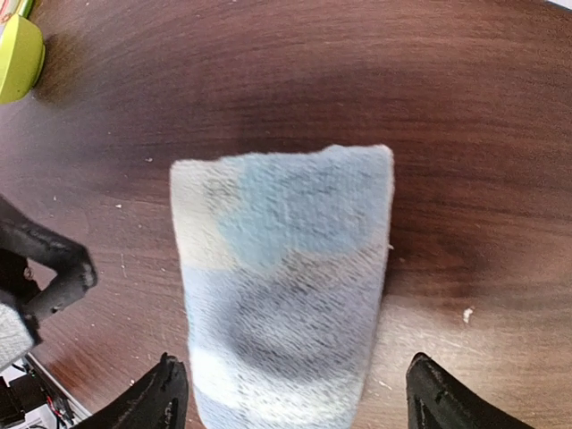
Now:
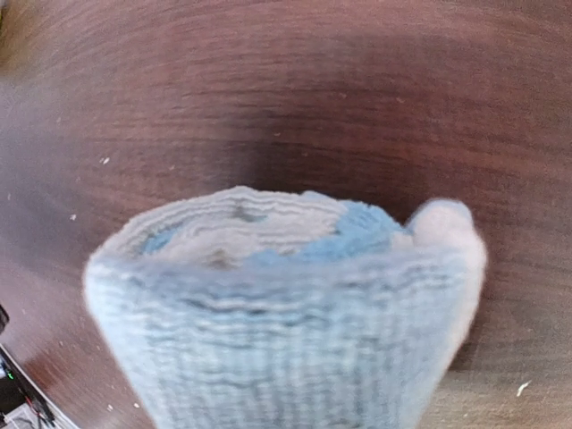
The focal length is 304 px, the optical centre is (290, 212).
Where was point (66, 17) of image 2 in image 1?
[113, 55]
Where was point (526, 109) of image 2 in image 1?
[426, 98]
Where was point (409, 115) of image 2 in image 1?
[346, 113]
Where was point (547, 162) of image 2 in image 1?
[445, 130]
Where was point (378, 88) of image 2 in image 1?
[327, 98]
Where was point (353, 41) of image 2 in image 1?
[311, 71]
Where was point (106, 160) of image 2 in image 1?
[150, 159]
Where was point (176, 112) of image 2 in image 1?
[203, 122]
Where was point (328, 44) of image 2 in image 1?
[296, 74]
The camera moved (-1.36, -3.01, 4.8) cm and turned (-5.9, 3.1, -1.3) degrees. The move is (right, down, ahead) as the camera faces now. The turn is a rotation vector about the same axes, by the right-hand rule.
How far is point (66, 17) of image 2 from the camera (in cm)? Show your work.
In image 1: (113, 55)
Lens distortion: too large to triangulate
Depth ≈ 11.8 cm
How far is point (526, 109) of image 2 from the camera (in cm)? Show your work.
In image 1: (426, 98)
Lens distortion: too large to triangulate
Depth ≈ 6.4 cm
